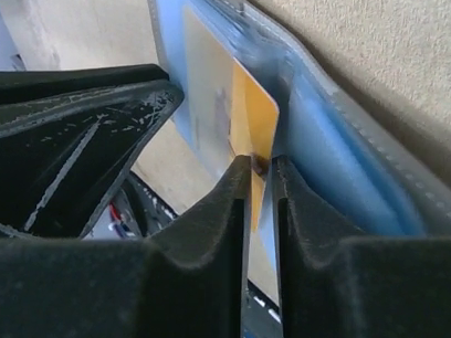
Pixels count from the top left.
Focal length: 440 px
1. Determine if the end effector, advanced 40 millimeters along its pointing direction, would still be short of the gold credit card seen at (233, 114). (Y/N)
N
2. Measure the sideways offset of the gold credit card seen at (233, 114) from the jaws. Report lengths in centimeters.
Left 1.0 centimeters
